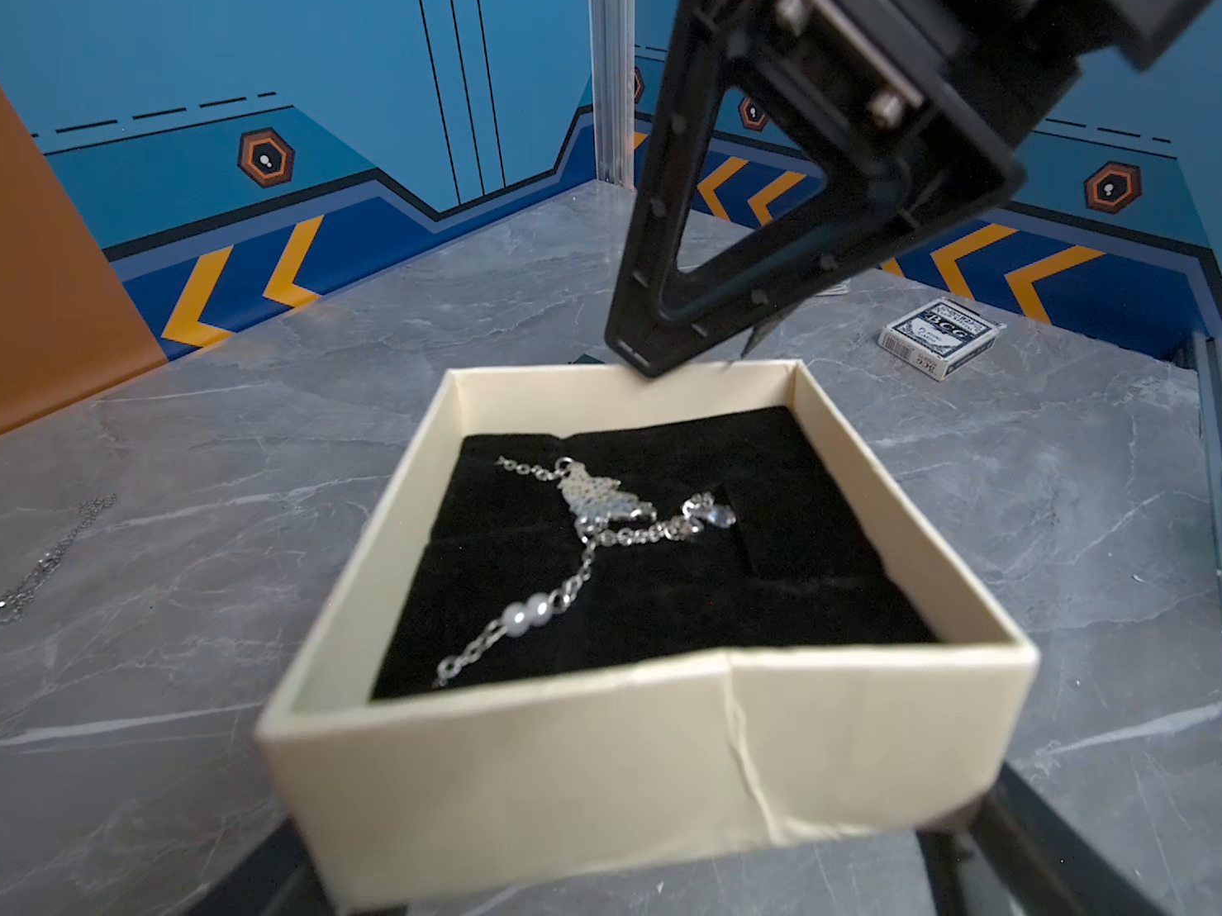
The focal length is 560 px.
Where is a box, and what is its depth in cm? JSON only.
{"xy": [737, 748], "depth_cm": 5.9}
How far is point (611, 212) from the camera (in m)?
0.711
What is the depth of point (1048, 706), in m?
0.282
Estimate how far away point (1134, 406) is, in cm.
46.5
